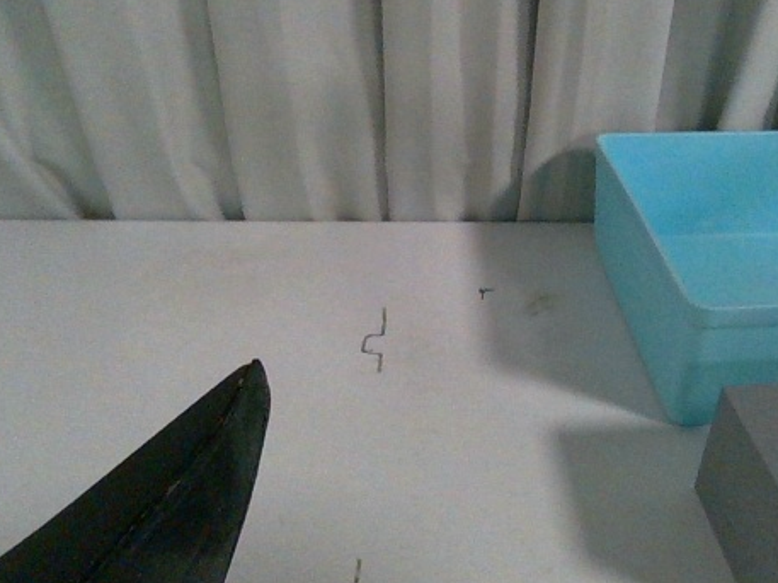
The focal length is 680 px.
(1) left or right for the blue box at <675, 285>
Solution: Right.
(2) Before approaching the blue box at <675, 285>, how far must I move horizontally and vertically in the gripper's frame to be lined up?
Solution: Right: 11.2cm, then down: 15.9cm.
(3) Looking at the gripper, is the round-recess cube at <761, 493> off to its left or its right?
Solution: Right.
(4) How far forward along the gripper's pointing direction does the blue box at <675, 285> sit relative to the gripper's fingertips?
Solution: About 25.1cm.
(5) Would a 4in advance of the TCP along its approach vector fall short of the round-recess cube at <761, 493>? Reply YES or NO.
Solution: YES.
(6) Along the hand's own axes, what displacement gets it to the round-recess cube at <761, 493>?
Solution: Right: 12.6cm, then down: 19.2cm, then forward: 13.1cm.
